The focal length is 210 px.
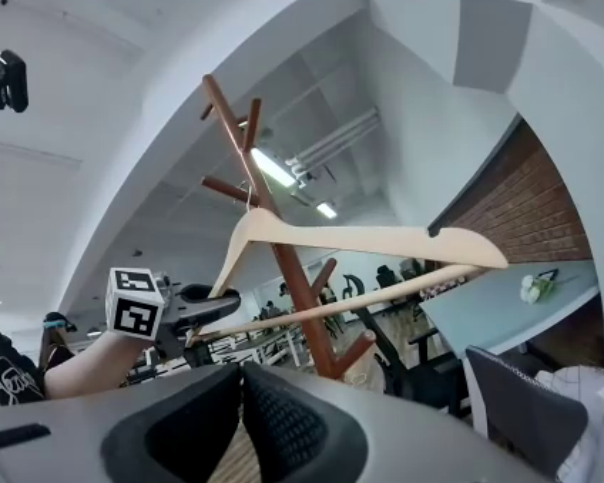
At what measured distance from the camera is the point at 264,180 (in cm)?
36.4

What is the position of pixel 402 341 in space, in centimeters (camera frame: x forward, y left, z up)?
(309.2, -157.6, -146.2)

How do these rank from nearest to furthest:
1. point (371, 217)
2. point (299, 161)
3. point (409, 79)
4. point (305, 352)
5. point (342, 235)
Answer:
point (342, 235) → point (409, 79) → point (299, 161) → point (305, 352) → point (371, 217)

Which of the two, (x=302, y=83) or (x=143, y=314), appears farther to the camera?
(x=302, y=83)

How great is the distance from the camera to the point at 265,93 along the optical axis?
6.615 ft

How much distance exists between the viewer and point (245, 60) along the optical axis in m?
0.79

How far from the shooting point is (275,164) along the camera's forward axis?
2.72 metres

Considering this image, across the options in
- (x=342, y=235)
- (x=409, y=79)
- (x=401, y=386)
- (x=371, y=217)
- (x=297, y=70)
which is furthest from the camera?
(x=371, y=217)

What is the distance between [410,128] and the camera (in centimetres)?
194.8

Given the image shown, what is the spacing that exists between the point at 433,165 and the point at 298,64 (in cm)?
159.0

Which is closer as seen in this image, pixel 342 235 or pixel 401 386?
pixel 342 235

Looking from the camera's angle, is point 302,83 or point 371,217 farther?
point 371,217

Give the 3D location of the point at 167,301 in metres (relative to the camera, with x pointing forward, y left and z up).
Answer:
(0.251, 0.182, -0.083)

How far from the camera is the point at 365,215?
5535mm

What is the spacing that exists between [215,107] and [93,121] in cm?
225.4

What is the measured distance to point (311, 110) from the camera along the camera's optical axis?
8.183ft

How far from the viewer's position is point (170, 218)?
10.283 feet

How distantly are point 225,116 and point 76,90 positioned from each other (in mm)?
2167

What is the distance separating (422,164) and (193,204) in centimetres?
315.4

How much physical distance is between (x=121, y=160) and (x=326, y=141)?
227.5 centimetres

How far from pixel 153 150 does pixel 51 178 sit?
2.18m

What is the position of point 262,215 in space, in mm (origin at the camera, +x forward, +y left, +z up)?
(270, 49, 33)

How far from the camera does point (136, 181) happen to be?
1.06 metres
